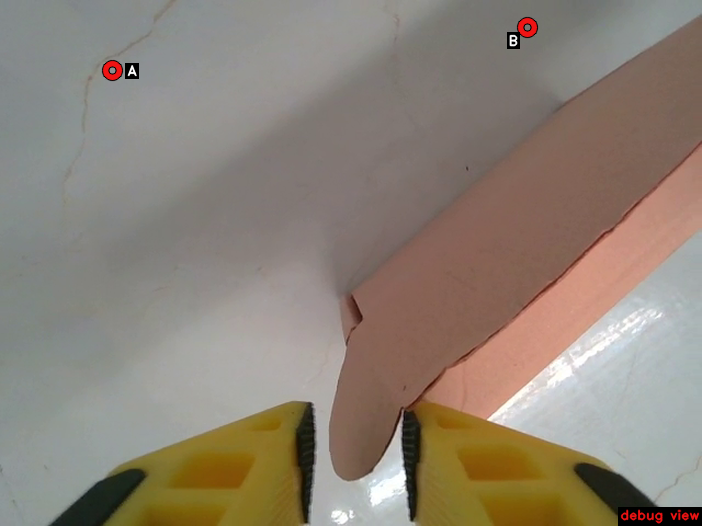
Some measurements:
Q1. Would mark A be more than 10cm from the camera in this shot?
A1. yes

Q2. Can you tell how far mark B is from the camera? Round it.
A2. 22cm

